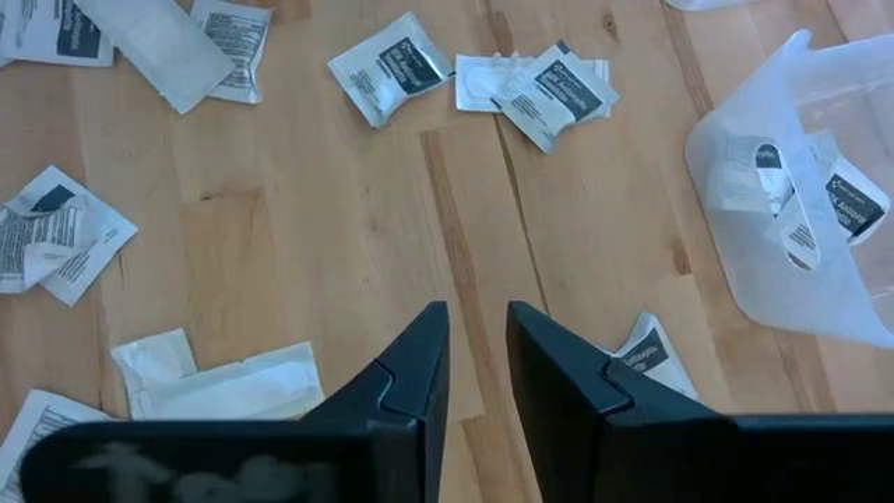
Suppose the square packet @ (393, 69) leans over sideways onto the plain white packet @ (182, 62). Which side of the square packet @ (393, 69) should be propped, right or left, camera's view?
left
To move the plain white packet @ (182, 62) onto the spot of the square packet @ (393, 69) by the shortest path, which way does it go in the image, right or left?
right
